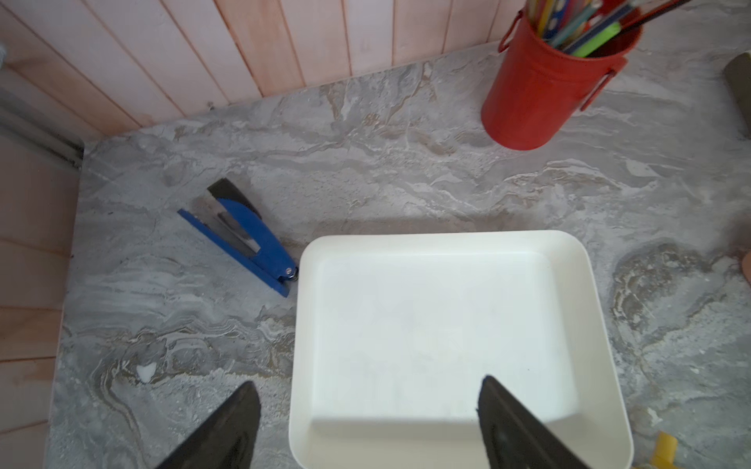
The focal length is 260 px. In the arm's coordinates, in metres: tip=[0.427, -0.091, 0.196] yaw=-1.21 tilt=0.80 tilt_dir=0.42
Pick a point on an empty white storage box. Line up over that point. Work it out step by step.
Empty white storage box: at (439, 325)
Spot straight below the gripper: (380, 356)
Error right in the image ~ 0.060 m
Error up in the image ~ 0.026 m
Image right, in the arm's axes = (cos(yaw), sin(yaw)) = (cos(-1.21), sin(-1.21)) = (0.353, -0.936)
Image up, in the arm's axes = (-sin(yaw), cos(yaw)) = (0.936, 0.353)
Move = error right * image right + error up * image up = 0.060 * (0.353, -0.936) + 0.026 * (0.936, 0.353) = (0.046, -0.047) m
Target = tip + move = (0.427, -0.091) + (0.046, -0.047) = (0.473, -0.138) m
Length of the move = sqrt(0.046**2 + (-0.047)**2) = 0.066 m
Lined up to begin with (within 0.02 m)? 0.066 >= 0.02, so no
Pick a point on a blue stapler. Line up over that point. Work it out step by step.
Blue stapler: at (239, 236)
Spot straight below the gripper: (380, 356)
Error right in the image ~ -0.149 m
Error up in the image ~ 0.114 m
Image right, in the arm's axes = (cos(yaw), sin(yaw)) = (cos(-1.21), sin(-1.21)) = (0.353, -0.936)
Image up, in the arm's axes = (-sin(yaw), cos(yaw)) = (0.936, 0.353)
Move = error right * image right + error up * image up = -0.149 * (0.353, -0.936) + 0.114 * (0.936, 0.353) = (0.054, 0.180) m
Target = tip + move = (0.427, -0.091) + (0.054, 0.180) = (0.481, 0.089) m
Length of the move = sqrt(0.054**2 + 0.180**2) = 0.188 m
Lined up to begin with (within 0.02 m)? 0.188 >= 0.02, so no
